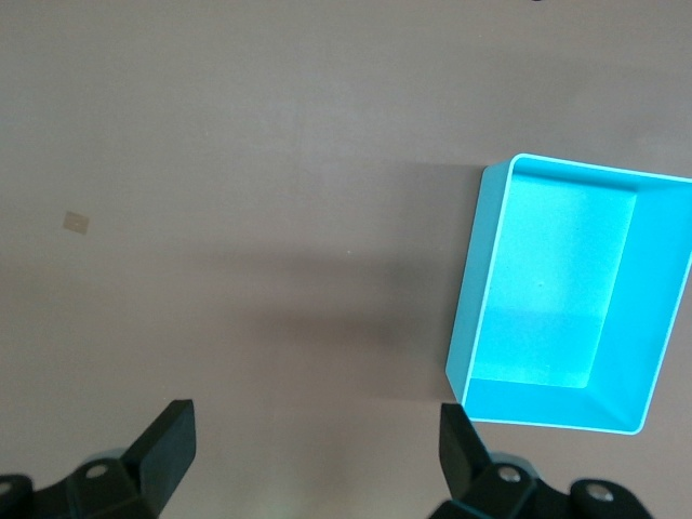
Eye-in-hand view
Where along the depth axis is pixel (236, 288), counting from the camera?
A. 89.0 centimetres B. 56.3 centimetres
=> B
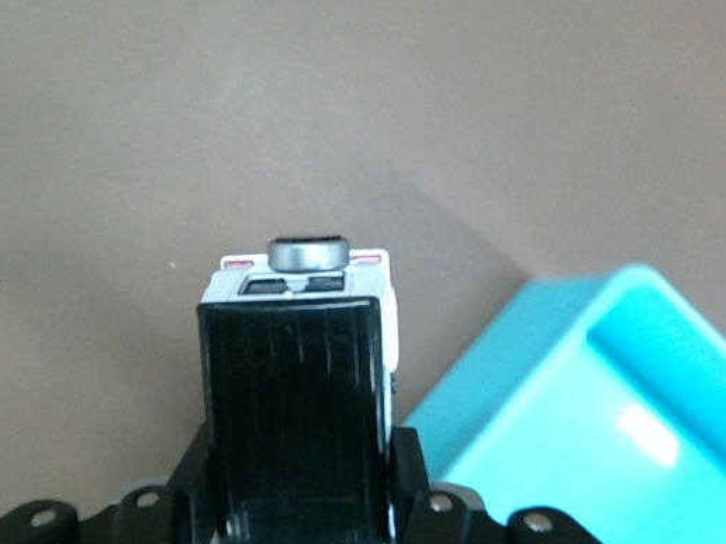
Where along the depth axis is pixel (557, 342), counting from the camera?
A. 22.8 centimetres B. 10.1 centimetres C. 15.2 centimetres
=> A
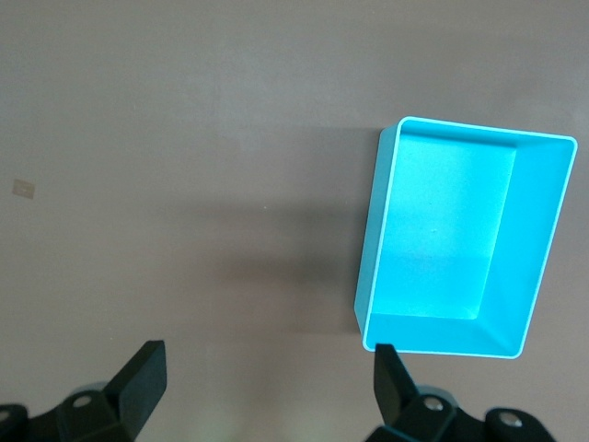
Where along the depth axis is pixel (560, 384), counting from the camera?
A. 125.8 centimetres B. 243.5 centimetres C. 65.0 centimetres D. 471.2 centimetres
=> C
